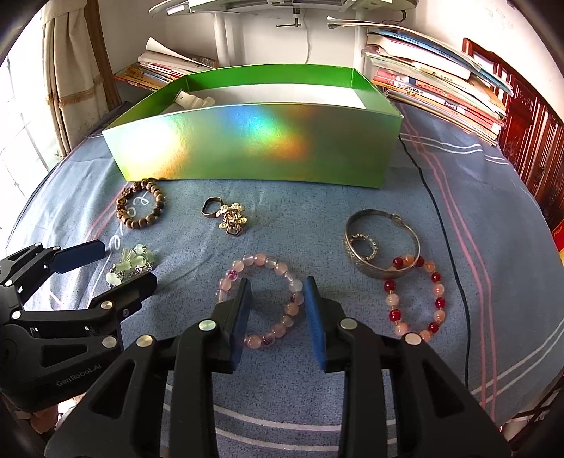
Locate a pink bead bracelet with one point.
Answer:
[262,299]

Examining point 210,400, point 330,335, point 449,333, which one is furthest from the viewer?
point 449,333

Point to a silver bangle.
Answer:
[382,243]

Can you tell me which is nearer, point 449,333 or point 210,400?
point 210,400

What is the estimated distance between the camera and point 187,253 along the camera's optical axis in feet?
0.484

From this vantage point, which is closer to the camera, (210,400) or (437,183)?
(210,400)

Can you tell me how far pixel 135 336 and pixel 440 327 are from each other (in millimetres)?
200

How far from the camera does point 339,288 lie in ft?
0.420

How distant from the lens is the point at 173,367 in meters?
0.062

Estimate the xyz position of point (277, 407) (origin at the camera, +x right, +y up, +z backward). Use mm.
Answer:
(-1, -94, -86)

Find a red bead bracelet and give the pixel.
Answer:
(415, 299)

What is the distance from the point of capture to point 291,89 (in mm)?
282

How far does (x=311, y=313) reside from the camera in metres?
0.092

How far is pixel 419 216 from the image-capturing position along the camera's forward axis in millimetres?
159

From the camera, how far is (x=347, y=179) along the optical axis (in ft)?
0.573

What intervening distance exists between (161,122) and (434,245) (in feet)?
0.794

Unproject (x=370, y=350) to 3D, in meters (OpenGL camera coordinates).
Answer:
(0.031, -0.041, -0.061)

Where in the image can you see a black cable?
[448,247]

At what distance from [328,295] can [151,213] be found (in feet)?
0.538

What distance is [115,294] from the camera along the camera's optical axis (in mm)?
93

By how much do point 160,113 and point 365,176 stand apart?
0.896 ft
